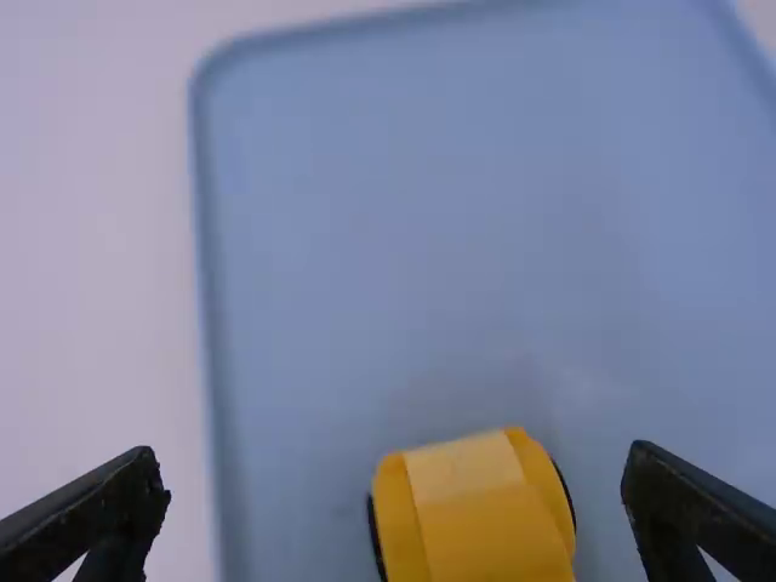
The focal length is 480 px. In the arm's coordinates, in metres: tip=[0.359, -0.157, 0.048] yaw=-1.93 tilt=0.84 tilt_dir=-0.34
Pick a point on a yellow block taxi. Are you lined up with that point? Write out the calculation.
Yellow block taxi: at (486, 515)
Where the gripper would land if lowered vertically: (397, 477)
Error right in the picture ~ 0.023 m
Error up in the picture ~ -0.011 m
Picture right, in the arm's axes = (cos(yaw), sin(yaw)) = (cos(-1.93), sin(-1.93)) = (-0.352, -0.936)
Picture up, in the arm's axes = (-sin(yaw), cos(yaw)) = (0.936, -0.352)
Move = error right * picture right + error up * picture up = 0.023 * (-0.352, -0.936) + (-0.011) * (0.936, -0.352) = (-0.018, -0.018) m
Target = tip + move = (0.359, -0.157) + (-0.018, -0.018) = (0.341, -0.175) m
Distance to move = sqrt((-0.018)**2 + (-0.018)**2) = 0.025 m
Lined up (within 0.02 m)? 0.025 >= 0.02, so no
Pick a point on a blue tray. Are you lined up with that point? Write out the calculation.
Blue tray: at (352, 230)
Where the gripper would land if lowered vertically: (397, 477)
Error right in the picture ~ -0.019 m
Error up in the picture ~ 0.101 m
Picture right, in the arm's axes = (cos(yaw), sin(yaw)) = (cos(-1.93), sin(-1.93)) = (-0.352, -0.936)
Picture up, in the arm's axes = (-sin(yaw), cos(yaw)) = (0.936, -0.352)
Move = error right * picture right + error up * picture up = -0.019 * (-0.352, -0.936) + 0.101 * (0.936, -0.352) = (0.101, -0.018) m
Target = tip + move = (0.359, -0.157) + (0.101, -0.018) = (0.460, -0.175) m
Distance to move = sqrt(0.101**2 + (-0.018)**2) = 0.103 m
Lined up (within 0.02 m)? 0.103 >= 0.02, so no
